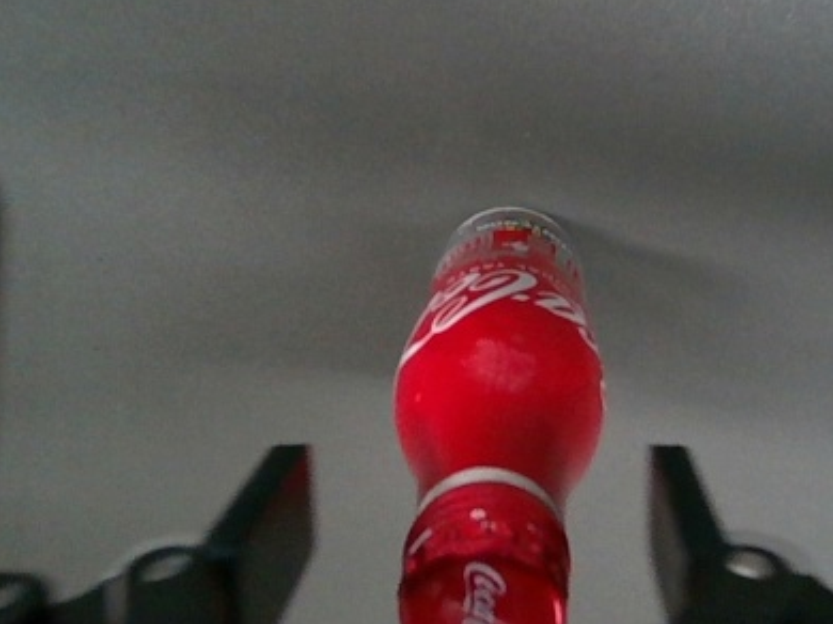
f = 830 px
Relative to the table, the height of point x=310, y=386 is 0.0 centimeters.
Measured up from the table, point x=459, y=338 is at 11.8 centimeters.
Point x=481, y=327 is 11.6 centimeters above the table.
